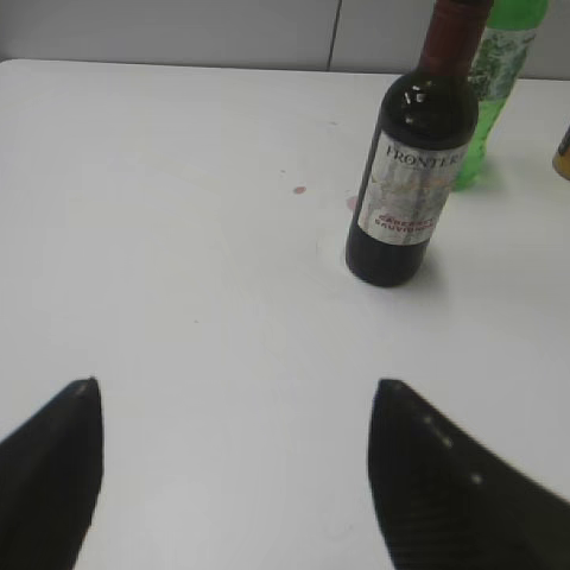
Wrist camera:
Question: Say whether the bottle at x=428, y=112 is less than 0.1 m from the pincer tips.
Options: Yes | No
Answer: No

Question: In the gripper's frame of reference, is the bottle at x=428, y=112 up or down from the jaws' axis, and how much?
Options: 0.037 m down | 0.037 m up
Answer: 0.037 m up

